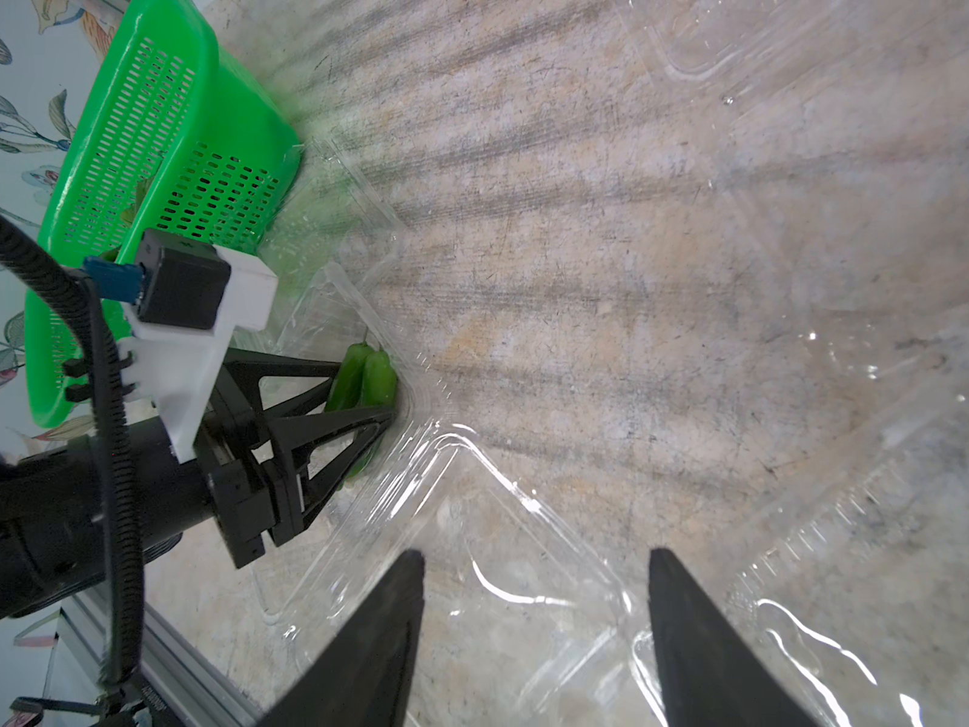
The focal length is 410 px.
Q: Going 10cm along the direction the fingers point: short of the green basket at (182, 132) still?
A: yes
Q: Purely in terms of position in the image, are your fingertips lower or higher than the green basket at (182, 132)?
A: lower
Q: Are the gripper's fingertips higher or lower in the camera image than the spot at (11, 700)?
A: higher
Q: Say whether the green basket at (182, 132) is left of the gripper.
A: yes
